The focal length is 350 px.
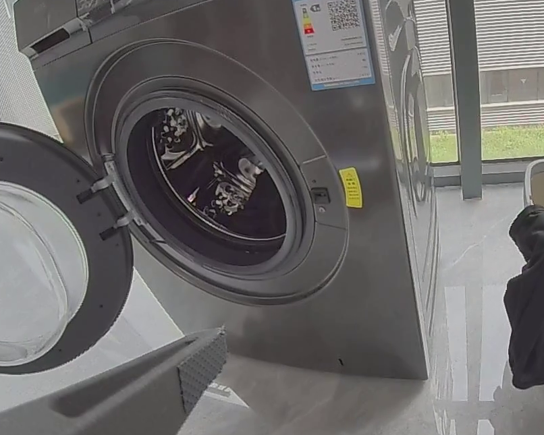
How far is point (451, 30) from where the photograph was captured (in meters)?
0.745

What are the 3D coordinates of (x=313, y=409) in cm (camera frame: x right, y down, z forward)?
(6.5, 39.3, 68.6)

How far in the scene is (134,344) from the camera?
3.254 feet

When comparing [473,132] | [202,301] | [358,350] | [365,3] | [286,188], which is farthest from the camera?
[473,132]

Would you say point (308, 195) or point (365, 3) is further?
point (308, 195)

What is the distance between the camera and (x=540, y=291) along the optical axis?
367mm

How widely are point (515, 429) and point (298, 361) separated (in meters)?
0.444

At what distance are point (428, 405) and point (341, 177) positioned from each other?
19.79 inches

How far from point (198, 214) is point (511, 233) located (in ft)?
1.838

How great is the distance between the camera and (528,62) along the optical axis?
789mm

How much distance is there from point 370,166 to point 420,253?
0.203 meters

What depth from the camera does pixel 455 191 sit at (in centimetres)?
105.8

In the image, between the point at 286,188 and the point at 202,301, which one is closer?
the point at 286,188

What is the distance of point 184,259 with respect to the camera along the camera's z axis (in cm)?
67.4

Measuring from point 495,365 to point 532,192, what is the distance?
14.10 inches

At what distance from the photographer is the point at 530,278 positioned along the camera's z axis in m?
0.379

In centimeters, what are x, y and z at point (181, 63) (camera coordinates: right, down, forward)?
(-11.6, -17.8, 40.3)

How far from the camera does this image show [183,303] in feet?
2.565

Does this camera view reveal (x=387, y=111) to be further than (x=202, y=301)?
No

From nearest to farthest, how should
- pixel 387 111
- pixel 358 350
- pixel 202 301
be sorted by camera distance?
pixel 387 111 → pixel 358 350 → pixel 202 301

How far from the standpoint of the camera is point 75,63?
0.481m

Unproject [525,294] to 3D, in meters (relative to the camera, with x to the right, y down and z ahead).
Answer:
(0.329, 0.118, 0.391)

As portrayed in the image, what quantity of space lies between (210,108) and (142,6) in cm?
14.6
